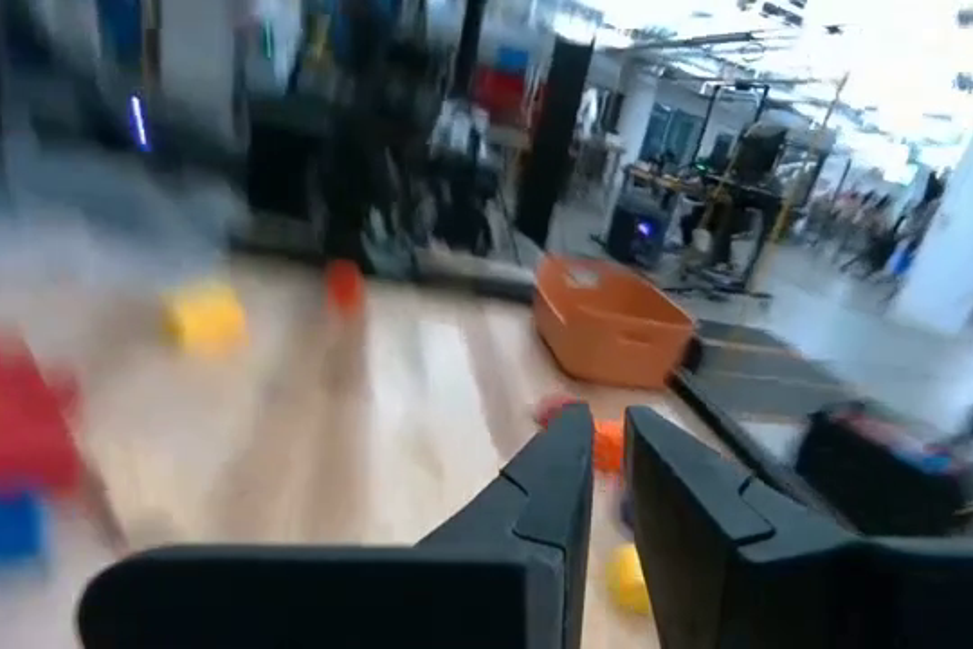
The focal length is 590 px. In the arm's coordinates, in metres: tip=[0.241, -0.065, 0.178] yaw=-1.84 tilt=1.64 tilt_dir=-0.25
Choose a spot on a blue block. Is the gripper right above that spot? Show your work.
Blue block: at (9, 520)
Spot straight below the gripper: below the image
Gap right in the image ≈ -0.222 m
Gap up in the image ≈ 0.117 m
Image right, in the arm's axes = (cos(yaw), sin(yaw)) = (cos(-1.84), sin(-1.84)) = (-0.266, -0.964)
Image up, in the arm's axes = (-sin(yaw), cos(yaw)) = (0.964, -0.266)
Move = gap right × image right + gap up × image up = -0.222 × (-0.266, -0.964) + 0.117 × (0.964, -0.266) = (0.172, 0.183) m
Goal = tip + move = (0.241, -0.065) + (0.172, 0.183) = (0.413, 0.118) m
Length of the move = √(0.172² + 0.183²) = 0.251 m
Lined up (within 0.02 m)? 0.251 ≥ 0.02, so no
